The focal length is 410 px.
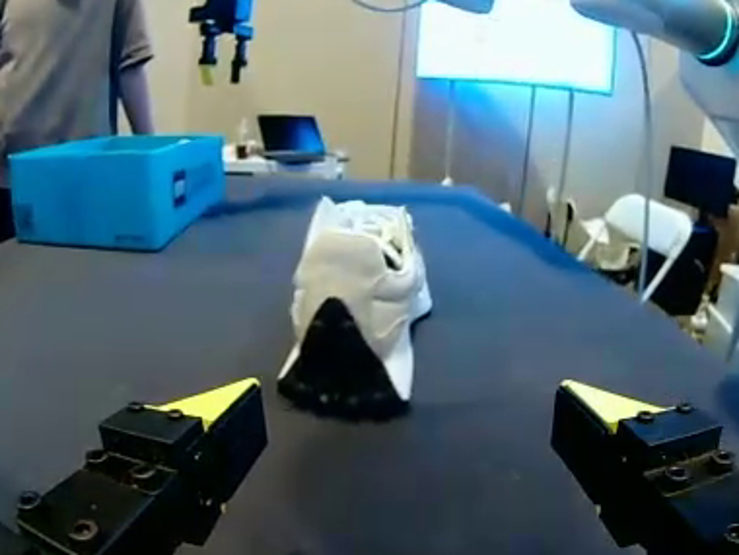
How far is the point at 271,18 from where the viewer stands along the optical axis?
219.0cm

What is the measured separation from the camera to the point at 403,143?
2413 millimetres

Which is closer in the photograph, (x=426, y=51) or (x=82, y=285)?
(x=82, y=285)

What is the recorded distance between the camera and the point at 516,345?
0.363 meters

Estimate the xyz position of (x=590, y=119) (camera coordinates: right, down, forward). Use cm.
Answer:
(131.8, -92.9, 208.0)

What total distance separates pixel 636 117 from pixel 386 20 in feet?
5.654

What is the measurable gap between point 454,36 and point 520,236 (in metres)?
1.623

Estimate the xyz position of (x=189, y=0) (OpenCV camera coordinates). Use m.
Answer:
(-1.311, -1.833, 2.168)

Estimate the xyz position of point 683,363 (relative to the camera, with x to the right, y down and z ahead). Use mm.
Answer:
(303, 95, 313)

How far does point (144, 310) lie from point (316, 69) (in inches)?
91.15

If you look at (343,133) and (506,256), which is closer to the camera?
(506,256)

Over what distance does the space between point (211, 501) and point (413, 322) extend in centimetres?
33.2

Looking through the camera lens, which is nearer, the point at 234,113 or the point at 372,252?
the point at 372,252

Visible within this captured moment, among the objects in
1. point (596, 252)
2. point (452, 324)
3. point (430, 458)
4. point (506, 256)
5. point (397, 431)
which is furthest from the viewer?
point (596, 252)

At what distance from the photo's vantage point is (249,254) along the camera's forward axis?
1.822ft

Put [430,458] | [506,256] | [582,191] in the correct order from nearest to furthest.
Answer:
1. [430,458]
2. [506,256]
3. [582,191]

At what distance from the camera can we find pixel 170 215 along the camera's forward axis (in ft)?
1.854

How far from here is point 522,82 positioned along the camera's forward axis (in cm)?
172.4

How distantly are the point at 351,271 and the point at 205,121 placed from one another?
2662 millimetres

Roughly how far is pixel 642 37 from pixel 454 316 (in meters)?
2.693

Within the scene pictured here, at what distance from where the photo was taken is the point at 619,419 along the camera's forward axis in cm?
7.6

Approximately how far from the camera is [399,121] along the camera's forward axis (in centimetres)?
236.7

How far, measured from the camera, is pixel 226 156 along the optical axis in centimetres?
190.5
